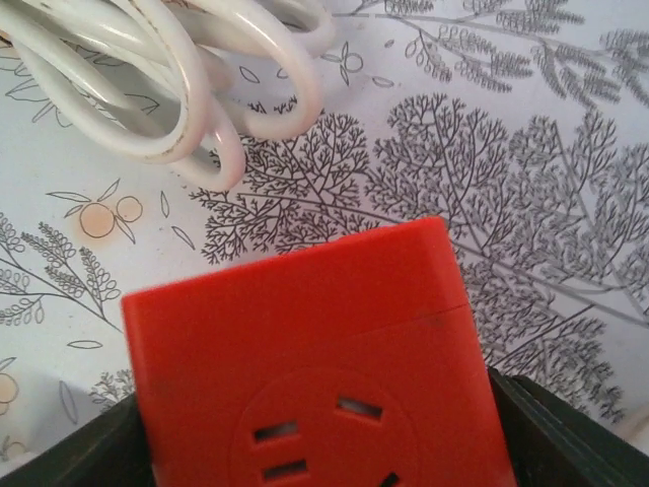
Is the red cube plug adapter at (316,356) farther from the camera than pixel (24,143), or is it the other way around?
=> Pixel (24,143)
Find which of pixel (70,23) and pixel (367,252) lies farther from the camera.
=> Pixel (70,23)
Measured from the camera, is pixel (519,78) farther than pixel (328,383)? Write 1 for yes and 0 for no.
=> 1
Estimate how far from the lens pixel (126,237) is.
=> 13.6 centimetres
Estimate the camera's range to pixel (377,63).
=> 13.2 centimetres
How far off is the red cube plug adapter at (316,356) from pixel (70,23)?
=> 10.0 centimetres
If I drew a straight line from pixel (328,383) to pixel (367,252), how long would it be?
=> 2.3 centimetres
How far from pixel (126,237) is pixel (24,143)?
=> 4.5 centimetres
